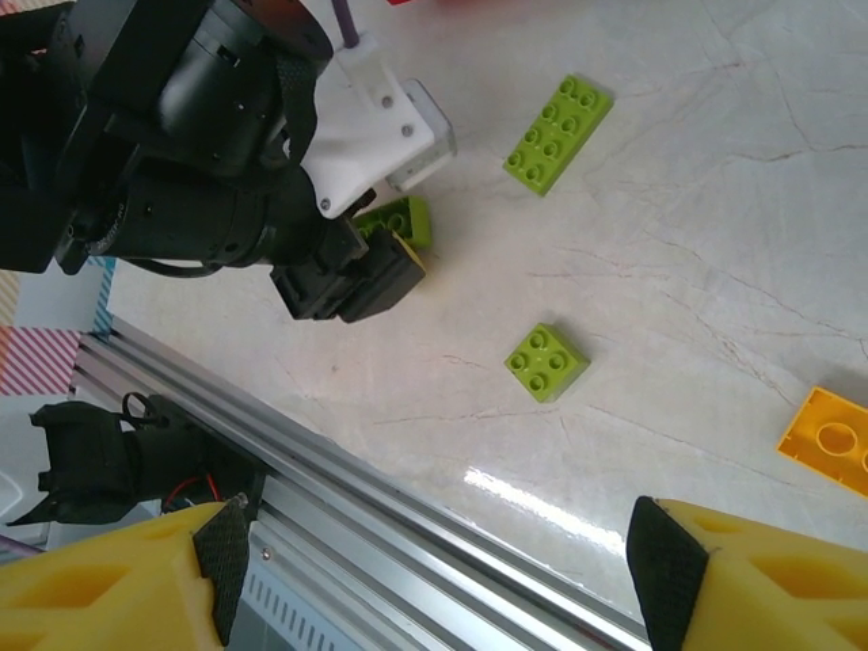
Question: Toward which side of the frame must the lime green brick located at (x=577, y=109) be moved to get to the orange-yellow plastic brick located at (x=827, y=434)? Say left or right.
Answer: Right

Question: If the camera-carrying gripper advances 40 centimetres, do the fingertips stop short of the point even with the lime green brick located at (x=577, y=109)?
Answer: Nope

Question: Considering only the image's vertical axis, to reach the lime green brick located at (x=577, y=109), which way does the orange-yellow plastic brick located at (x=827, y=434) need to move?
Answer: Up

